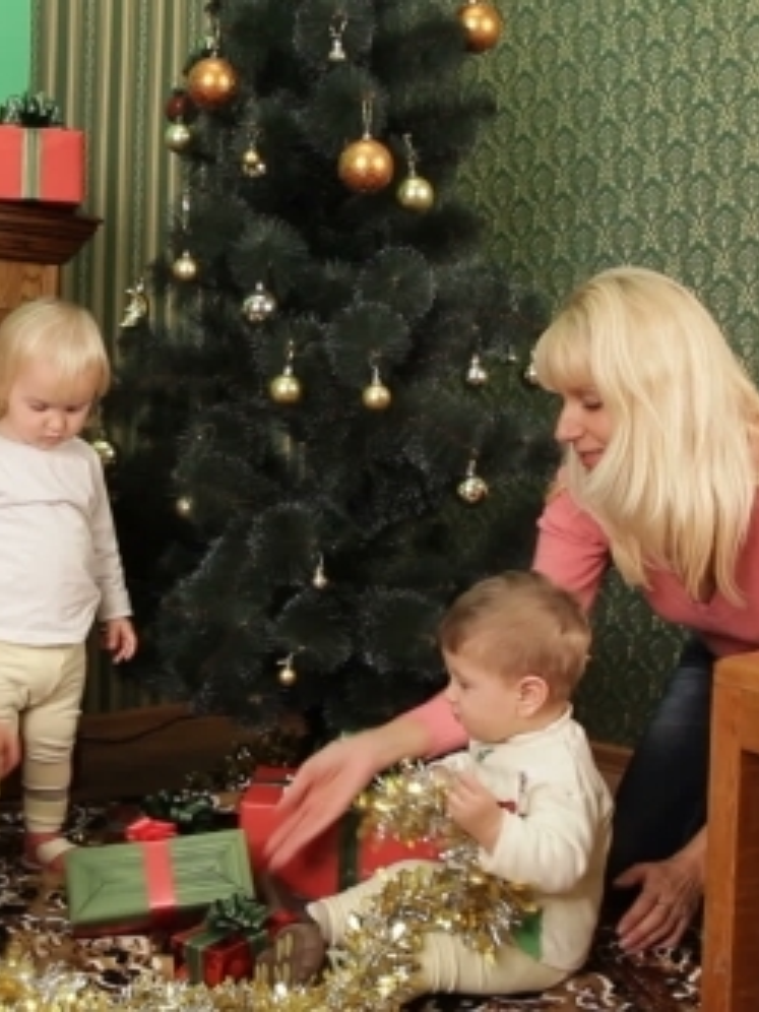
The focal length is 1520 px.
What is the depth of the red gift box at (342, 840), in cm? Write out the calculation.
Edges: (257, 769), (421, 857)
True size ~ 24.8 cm
Size in the image = sqrt((421 - 257)**2 + (857 - 769)**2) = 186 px
Depth = focal length * true size / size in the image = 1520 * 24.8 / 186 = 202.7 cm
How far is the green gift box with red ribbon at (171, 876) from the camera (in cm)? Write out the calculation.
Edges: (64, 894), (252, 872)
True size ~ 24.3 cm
Size in the image = sqrt((252 - 64)**2 + (894 - 872)**2) = 189 px
Depth = focal length * true size / size in the image = 1520 * 24.3 / 189 = 195.4 cm
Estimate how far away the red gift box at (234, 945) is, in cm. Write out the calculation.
Edges: (255, 899), (191, 982)
True size ~ 12.6 cm
Size in the image = sqrt((255 - 191)**2 + (982 - 899)**2) = 105 px
Depth = focal length * true size / size in the image = 1520 * 12.6 / 105 = 182.4 cm
